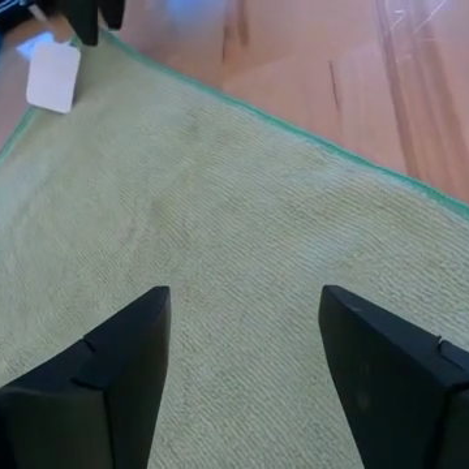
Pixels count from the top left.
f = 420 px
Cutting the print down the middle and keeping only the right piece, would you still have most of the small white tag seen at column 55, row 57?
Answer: no
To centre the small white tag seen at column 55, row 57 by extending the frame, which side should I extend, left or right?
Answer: left
